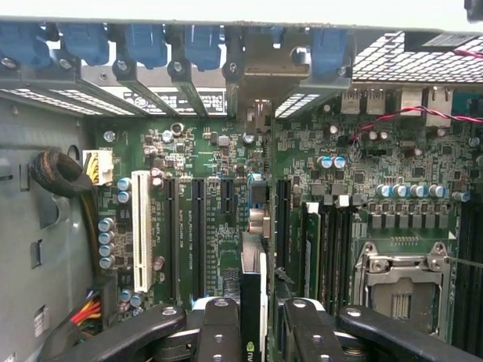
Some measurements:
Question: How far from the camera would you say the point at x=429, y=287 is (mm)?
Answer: roughly 237 mm

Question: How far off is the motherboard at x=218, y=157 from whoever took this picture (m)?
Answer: roughly 0.226 m

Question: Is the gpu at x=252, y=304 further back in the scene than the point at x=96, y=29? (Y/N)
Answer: Y

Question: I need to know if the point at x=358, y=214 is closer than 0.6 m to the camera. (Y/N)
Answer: Y

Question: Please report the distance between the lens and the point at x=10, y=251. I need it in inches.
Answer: roughly 5.8 in

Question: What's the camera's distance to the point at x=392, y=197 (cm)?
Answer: roughly 23.2 cm

